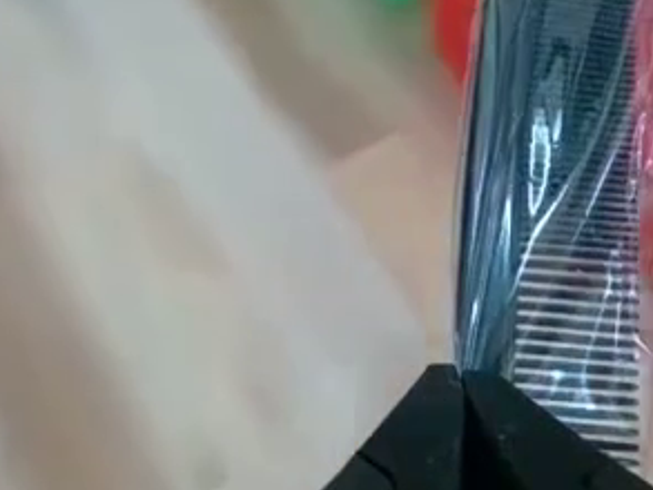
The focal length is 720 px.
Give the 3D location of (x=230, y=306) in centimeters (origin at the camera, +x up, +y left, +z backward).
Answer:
(-2.0, 3.1, -23.9)

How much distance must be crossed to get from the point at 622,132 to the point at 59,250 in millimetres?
192

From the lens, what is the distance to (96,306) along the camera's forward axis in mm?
239

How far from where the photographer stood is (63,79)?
0.281 metres

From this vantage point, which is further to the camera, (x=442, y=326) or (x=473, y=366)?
(x=442, y=326)

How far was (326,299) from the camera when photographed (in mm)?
240

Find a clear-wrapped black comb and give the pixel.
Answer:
[558, 181]

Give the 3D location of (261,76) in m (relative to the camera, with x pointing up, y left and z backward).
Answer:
(0.064, 0.024, -0.282)

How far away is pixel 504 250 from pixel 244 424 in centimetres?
13.5

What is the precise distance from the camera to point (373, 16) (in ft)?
0.974

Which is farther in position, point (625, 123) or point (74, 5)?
point (74, 5)

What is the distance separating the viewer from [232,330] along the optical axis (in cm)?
23.5

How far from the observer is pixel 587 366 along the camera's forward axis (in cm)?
10.5

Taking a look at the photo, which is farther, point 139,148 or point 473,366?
point 139,148

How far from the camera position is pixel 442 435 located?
0.079m

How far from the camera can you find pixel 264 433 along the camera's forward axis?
0.722ft

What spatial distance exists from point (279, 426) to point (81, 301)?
0.251ft

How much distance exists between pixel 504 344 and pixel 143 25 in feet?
0.770
